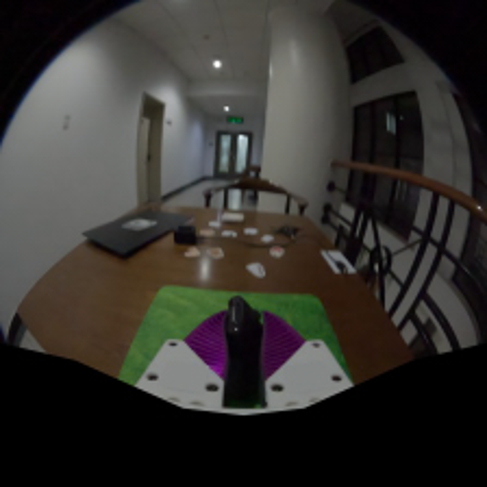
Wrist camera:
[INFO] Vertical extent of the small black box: 3.0 cm
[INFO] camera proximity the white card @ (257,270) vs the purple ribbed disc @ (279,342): the purple ribbed disc
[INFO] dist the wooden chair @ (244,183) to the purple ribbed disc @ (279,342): 129.3 cm
